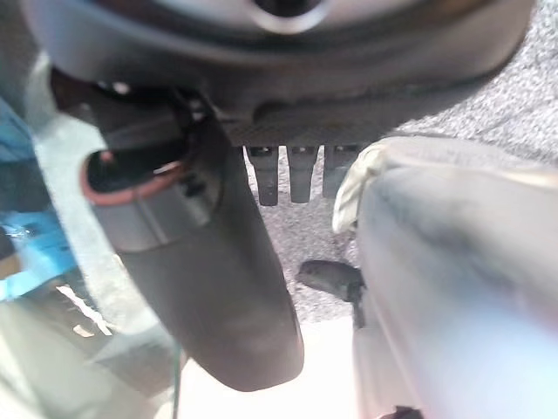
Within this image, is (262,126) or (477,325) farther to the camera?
(477,325)

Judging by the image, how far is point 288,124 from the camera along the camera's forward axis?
0.212ft

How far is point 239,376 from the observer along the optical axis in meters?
0.084

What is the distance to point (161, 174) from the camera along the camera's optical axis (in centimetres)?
5.3

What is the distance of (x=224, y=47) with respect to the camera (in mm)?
44

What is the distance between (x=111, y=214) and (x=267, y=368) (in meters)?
0.066

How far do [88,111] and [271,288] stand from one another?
0.059 metres

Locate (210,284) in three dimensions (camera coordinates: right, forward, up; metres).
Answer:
(-0.016, 0.065, -0.016)

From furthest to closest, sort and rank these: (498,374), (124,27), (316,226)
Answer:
(316,226) > (498,374) > (124,27)

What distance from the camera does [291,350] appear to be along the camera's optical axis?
9.0 centimetres

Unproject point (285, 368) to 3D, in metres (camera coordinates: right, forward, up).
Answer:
(0.003, 0.091, -0.052)

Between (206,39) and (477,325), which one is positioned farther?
(477,325)

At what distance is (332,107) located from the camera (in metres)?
0.058

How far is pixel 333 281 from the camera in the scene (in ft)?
1.726

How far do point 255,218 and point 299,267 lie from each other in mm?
512

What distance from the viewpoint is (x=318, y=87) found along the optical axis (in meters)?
0.052

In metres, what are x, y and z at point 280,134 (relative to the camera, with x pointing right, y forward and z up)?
(0.001, 0.070, 0.022)

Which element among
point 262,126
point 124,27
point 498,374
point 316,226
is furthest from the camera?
point 316,226

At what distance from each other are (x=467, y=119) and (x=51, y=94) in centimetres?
51.8

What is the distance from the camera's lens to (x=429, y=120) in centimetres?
43.1

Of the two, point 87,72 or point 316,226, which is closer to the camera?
point 87,72

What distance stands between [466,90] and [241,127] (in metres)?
0.049

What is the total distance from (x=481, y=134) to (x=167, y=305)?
51.9 centimetres
